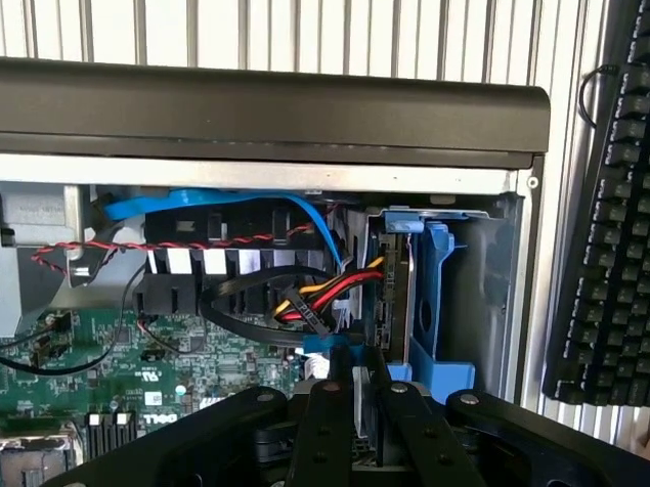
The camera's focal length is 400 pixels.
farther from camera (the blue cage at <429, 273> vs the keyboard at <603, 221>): The keyboard.
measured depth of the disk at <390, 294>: 194 mm.
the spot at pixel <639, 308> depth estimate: 344 mm.
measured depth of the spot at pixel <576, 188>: 365 mm.
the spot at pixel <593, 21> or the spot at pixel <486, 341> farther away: The spot at pixel <593, 21>.
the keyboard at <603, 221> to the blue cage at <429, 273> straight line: 208 mm.
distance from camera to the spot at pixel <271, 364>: 335 mm.
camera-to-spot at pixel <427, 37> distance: 334 mm.
